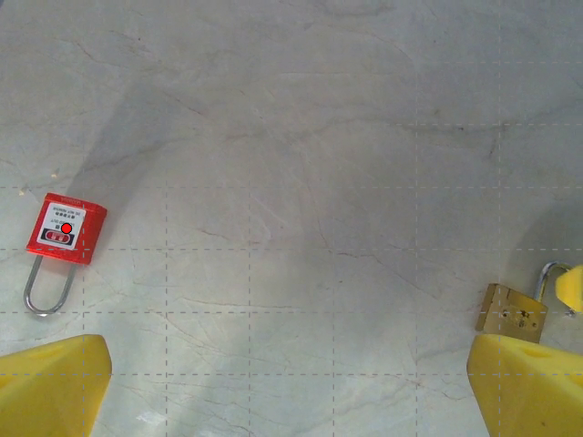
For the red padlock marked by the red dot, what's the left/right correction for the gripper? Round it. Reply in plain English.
The horizontal offset in the image from the tool tip to the red padlock marked by the red dot is 16 cm to the left.

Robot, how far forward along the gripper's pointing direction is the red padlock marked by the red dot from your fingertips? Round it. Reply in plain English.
The gripper's remaining advance to be level with the red padlock marked by the red dot is 16 cm.

